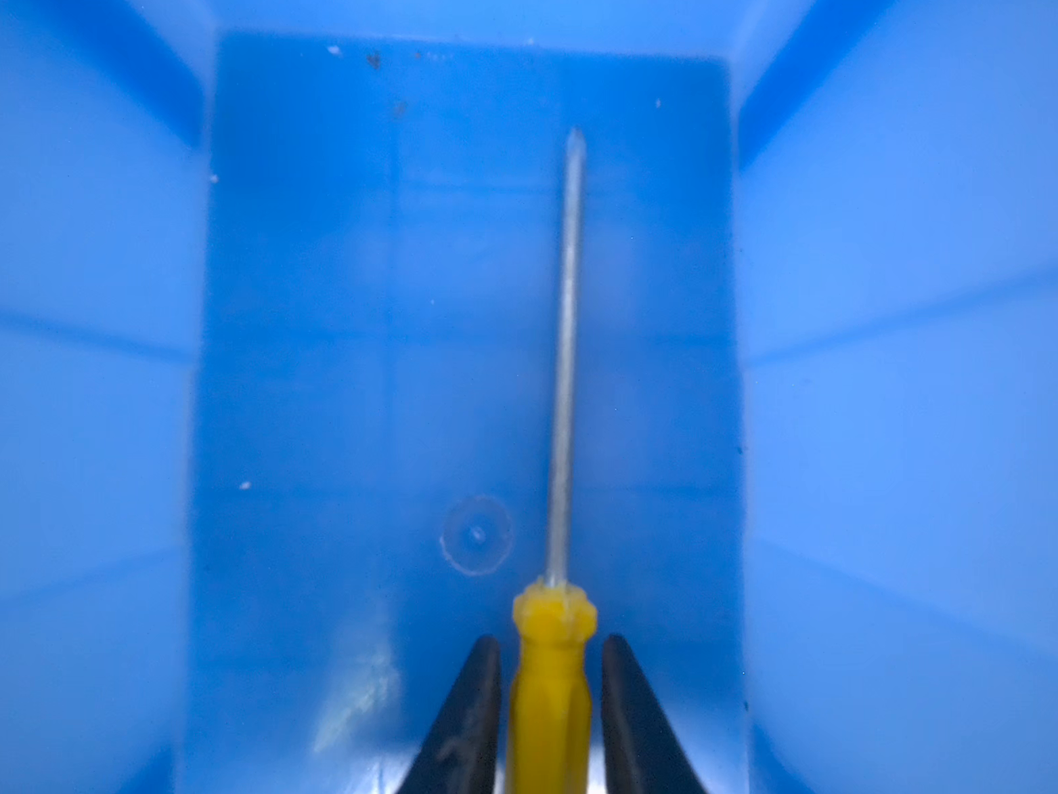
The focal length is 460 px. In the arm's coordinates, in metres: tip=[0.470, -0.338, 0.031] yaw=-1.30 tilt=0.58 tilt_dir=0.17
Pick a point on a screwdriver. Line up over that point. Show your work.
Screwdriver: pixel (552, 658)
Going straight down, the gripper lands at: (549, 657)
Error right in the image ≈ 0.001 m
Error up in the image ≈ 0.002 m
Image right, in the arm's axes = (cos(yaw), sin(yaw)) = (cos(-1.30), sin(-1.30)) = (0.267, -0.964)
Image up, in the arm's axes = (-sin(yaw), cos(yaw)) = (0.964, 0.267)
Move = error right * image right + error up * image up = 0.001 * (0.267, -0.964) + 0.002 * (0.964, 0.267) = (0.002, 0.000) m
Target = tip + move = (0.470, -0.338) + (0.002, 0.000) = (0.472, -0.338) m
Distance to move = sqrt(0.002^2 + 0.000^2) = 0.002 m
Already lined up (within 0.02 m)? 0.002 < 0.02, so yes
